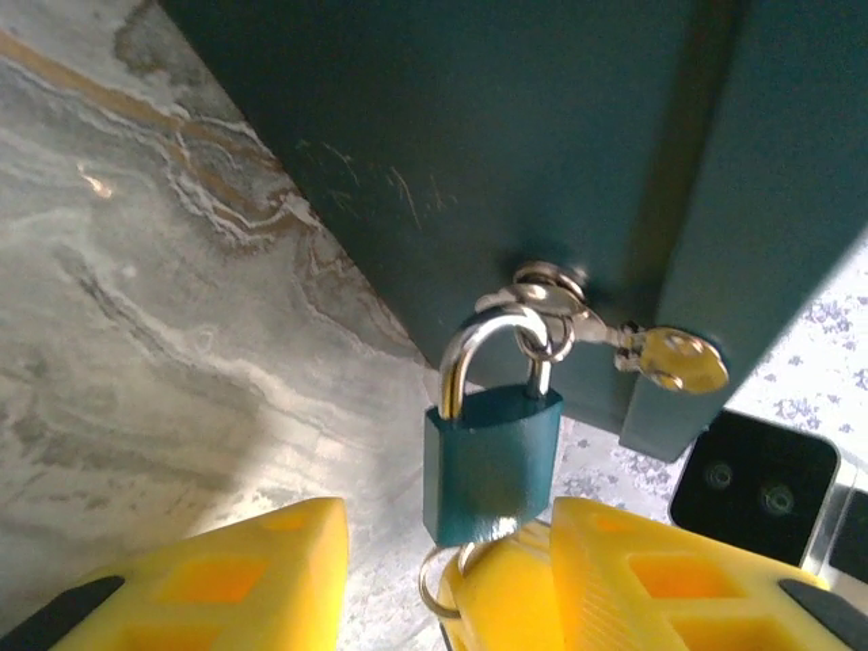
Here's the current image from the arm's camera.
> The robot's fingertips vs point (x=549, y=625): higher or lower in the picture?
Higher
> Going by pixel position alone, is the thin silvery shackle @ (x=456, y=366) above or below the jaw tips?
Above
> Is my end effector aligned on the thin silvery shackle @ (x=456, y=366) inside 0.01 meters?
No
